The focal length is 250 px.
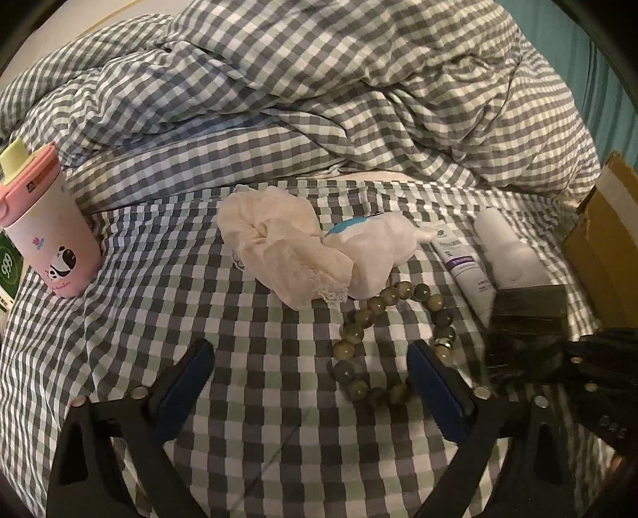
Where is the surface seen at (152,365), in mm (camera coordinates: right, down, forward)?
(-94, 56, 118)

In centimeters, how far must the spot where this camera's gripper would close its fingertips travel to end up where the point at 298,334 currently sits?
0.8

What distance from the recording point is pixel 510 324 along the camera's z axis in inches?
3.43

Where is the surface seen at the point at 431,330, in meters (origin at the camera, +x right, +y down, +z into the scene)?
(0.075, 0.036, 0.135)

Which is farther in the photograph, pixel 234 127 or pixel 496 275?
pixel 234 127

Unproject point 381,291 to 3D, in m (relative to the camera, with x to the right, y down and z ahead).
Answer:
(0.045, 0.012, 0.150)

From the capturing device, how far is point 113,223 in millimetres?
199

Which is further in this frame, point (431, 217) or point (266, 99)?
point (431, 217)

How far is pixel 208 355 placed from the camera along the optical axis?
10.0cm

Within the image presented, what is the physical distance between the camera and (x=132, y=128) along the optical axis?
15.7cm

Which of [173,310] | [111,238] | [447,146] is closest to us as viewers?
[173,310]

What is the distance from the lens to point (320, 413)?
0.108 meters

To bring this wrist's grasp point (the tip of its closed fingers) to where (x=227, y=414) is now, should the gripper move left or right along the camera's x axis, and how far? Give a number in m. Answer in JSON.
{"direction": "left", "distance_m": 0.041}

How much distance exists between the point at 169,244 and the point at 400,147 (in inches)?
9.92

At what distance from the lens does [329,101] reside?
19.5 cm

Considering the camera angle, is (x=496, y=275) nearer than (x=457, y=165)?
Yes

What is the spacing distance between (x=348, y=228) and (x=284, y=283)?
4.8 centimetres

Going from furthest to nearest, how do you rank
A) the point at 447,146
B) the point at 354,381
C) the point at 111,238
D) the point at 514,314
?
the point at 447,146 → the point at 111,238 → the point at 354,381 → the point at 514,314

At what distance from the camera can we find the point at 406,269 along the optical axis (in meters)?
0.163

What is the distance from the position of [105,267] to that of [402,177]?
0.323 m

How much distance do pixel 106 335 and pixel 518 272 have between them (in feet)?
0.961

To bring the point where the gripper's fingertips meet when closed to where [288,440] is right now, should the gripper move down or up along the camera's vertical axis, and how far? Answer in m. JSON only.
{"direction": "down", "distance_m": 0.046}

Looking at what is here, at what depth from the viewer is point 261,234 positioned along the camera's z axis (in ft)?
0.413

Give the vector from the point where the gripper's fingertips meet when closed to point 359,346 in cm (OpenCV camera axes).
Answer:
(2.8, 0.6, 0.2)

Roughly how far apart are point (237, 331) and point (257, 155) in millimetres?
163

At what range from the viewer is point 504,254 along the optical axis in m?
0.142

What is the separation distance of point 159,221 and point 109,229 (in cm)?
7.5
